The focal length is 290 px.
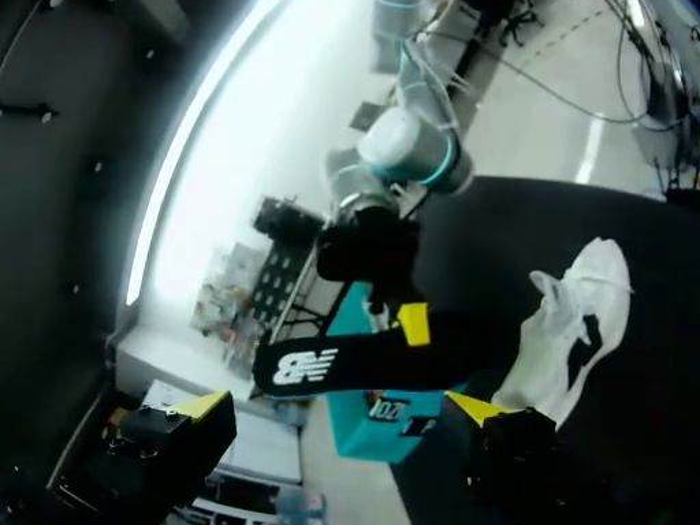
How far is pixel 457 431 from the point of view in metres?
0.09

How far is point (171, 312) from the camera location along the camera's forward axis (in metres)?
3.19

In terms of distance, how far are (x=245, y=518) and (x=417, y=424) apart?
253.1cm

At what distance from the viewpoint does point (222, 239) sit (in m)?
3.03

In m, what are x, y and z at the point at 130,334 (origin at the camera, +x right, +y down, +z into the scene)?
(-2.825, 0.861, 2.848)

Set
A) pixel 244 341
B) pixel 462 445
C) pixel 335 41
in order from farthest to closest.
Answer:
pixel 244 341 → pixel 335 41 → pixel 462 445

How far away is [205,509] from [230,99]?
4112 millimetres

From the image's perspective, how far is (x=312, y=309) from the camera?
3472 mm

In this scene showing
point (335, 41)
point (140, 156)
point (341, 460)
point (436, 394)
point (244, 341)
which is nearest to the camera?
point (436, 394)

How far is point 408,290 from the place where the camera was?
0.30 metres

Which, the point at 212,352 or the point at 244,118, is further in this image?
the point at 212,352

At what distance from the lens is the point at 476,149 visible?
7.181 ft

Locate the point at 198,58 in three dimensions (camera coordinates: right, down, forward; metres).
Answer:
(-1.540, -2.210, 2.169)

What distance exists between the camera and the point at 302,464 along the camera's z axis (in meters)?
2.55

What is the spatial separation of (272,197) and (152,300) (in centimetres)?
212.7

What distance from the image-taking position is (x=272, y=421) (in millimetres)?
3022

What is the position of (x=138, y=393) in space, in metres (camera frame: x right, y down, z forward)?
(-2.691, 1.602, 2.666)

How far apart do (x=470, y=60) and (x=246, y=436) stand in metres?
5.38

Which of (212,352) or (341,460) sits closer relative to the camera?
(341,460)

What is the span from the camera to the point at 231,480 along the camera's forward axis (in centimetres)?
206.6

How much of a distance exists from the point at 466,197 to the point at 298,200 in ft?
8.25

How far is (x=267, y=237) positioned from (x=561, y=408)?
299.1 centimetres
